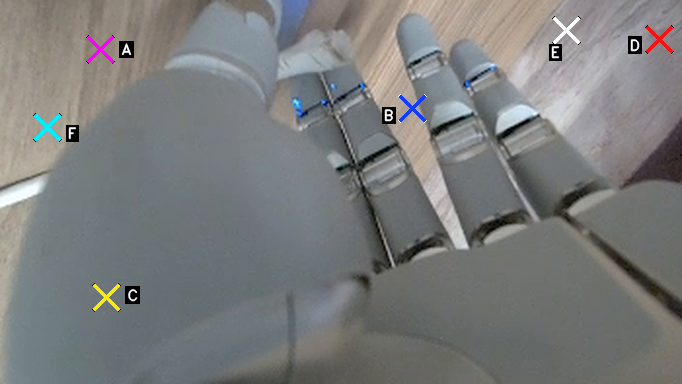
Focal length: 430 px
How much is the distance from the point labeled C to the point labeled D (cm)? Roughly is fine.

I'd say 36 cm.

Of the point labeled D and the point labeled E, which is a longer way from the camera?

The farther one is the point labeled E.

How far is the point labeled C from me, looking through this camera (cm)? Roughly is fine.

Approximately 4 cm.

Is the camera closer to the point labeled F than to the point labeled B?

Yes

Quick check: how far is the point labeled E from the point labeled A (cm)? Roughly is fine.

Roughly 34 cm in a straight line.

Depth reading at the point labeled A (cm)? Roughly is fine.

15 cm, roughly.

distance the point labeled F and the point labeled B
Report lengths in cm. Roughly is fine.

They're about 23 cm apart.

